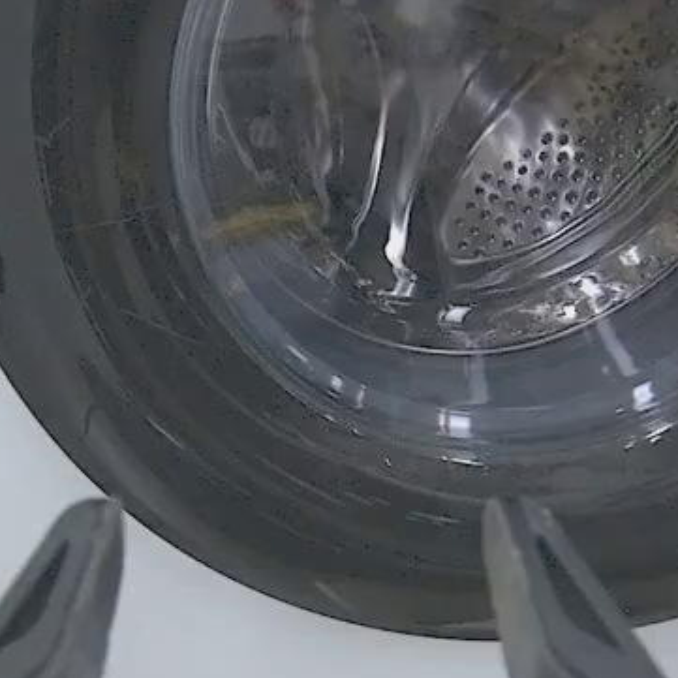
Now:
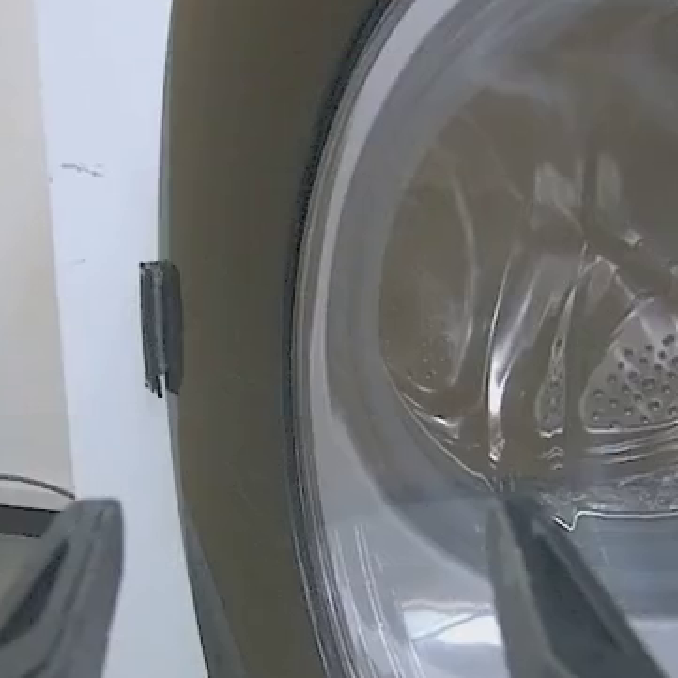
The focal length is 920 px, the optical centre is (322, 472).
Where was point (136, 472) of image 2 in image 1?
out of view
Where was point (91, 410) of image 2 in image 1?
out of view
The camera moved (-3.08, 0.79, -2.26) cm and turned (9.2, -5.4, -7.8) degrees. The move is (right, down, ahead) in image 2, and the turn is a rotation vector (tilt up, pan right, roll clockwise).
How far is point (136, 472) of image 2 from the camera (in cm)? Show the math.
In image 1: out of view, so can't triangulate
Depth by eye ≈ 48.1 cm
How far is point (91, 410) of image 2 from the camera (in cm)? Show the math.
In image 1: out of view, so can't triangulate
Depth by eye ≈ 47.1 cm
